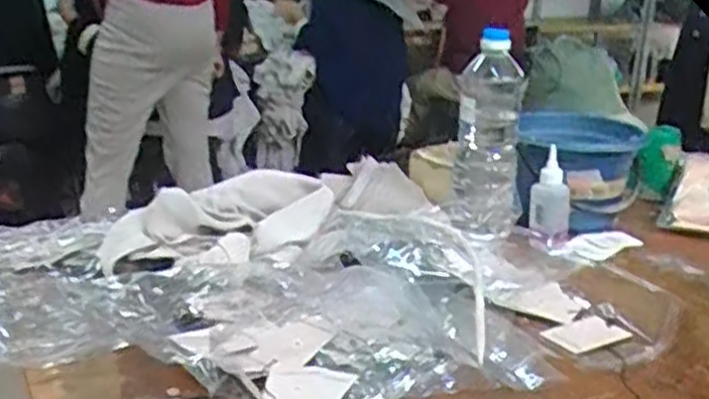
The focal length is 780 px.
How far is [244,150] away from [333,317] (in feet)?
6.943

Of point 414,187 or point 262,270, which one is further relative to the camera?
point 414,187

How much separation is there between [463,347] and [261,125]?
7.066 ft

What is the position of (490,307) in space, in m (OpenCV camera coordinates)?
(0.125, 0.100, 0.722)

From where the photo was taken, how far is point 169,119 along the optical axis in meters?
2.130

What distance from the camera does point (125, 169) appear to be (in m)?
2.148

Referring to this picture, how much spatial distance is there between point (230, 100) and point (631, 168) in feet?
5.148

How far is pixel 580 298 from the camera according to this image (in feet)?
2.758

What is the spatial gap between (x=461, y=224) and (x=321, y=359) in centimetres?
35.3

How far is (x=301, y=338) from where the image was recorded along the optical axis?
0.725 meters

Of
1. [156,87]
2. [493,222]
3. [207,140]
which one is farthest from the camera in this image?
[207,140]

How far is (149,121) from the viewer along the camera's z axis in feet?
6.770

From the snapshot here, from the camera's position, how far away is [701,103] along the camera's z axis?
7.559 ft

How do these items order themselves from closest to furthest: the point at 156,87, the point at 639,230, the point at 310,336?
the point at 310,336
the point at 639,230
the point at 156,87

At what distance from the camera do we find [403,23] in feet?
8.762

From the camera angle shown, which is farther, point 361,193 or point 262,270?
point 361,193

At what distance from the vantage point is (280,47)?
260.6 centimetres

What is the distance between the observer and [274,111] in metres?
2.771

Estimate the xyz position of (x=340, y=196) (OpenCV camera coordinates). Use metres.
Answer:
(-0.018, -0.003, 1.013)

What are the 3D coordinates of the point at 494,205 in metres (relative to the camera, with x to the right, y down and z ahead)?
(0.171, 0.007, 0.958)

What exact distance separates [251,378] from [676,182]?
2.489 ft

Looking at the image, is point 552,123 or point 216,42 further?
point 216,42

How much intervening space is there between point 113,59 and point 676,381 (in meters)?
1.402
